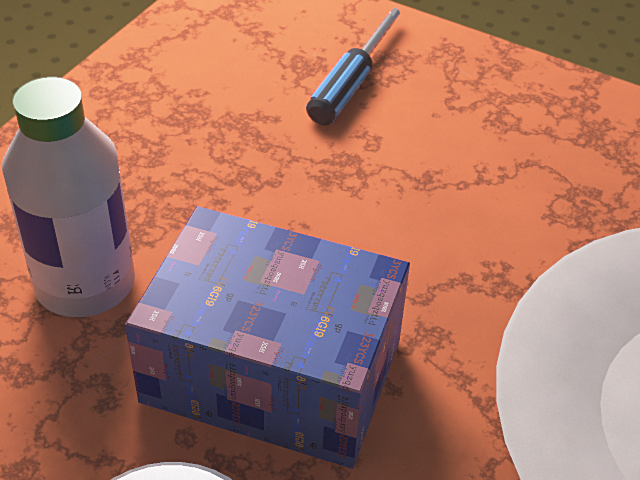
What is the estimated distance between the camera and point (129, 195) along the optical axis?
602 millimetres

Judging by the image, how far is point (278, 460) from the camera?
1.589 feet

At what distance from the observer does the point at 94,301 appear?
53.4 cm

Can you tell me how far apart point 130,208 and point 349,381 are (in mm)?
211

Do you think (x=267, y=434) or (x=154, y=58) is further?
(x=154, y=58)

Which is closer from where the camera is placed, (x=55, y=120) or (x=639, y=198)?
(x=55, y=120)

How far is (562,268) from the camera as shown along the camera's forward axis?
547 millimetres

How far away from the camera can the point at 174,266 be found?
48.3 centimetres

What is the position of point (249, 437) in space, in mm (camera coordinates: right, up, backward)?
(-33, -93, -492)

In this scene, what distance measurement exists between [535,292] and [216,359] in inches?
6.97

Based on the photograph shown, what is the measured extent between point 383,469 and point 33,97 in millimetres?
233

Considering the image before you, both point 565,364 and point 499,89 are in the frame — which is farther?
point 499,89

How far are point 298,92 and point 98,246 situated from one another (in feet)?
0.697

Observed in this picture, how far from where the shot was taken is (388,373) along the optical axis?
1.707 feet

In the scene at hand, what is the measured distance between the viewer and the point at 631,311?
1.781ft

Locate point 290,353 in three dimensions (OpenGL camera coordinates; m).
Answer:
(-0.013, -0.049, -0.450)

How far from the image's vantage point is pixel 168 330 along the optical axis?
457 mm
